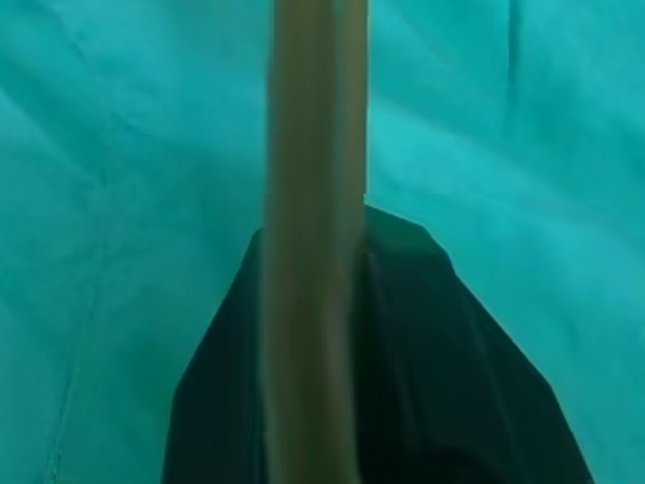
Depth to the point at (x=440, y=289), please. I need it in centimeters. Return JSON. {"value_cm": 7.5}
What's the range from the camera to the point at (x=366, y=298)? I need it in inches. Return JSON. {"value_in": 3.0}
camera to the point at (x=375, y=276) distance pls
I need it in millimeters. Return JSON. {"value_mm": 75}
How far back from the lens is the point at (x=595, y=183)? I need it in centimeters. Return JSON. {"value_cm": 12.4}
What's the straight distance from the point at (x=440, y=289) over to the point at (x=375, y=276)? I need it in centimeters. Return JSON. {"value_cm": 0.7}
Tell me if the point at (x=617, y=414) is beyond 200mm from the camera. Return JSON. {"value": false}
